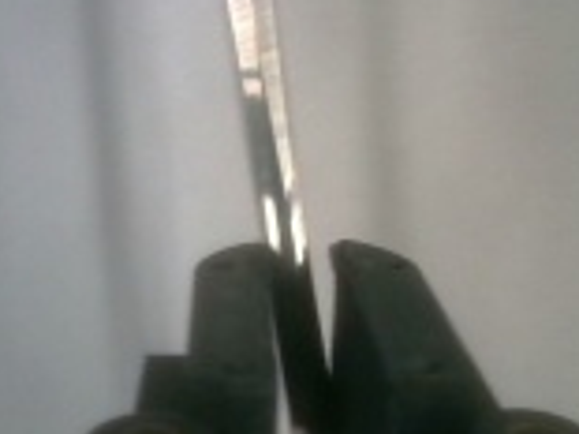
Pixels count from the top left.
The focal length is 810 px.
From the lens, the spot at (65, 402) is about 164 millimeters away.
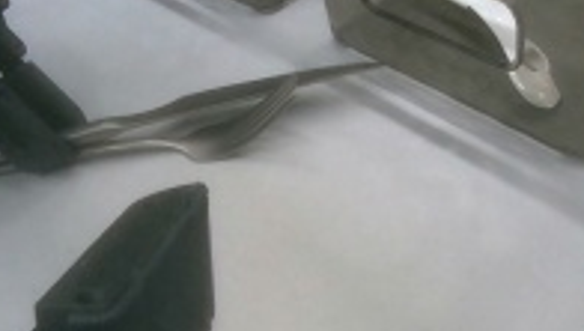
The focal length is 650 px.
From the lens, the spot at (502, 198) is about 234 millimeters away.
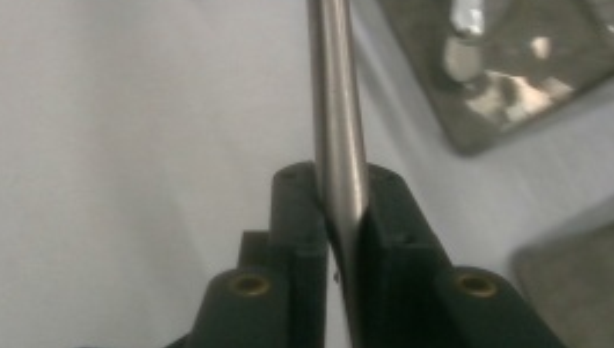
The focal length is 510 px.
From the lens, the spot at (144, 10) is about 177 millimeters away.
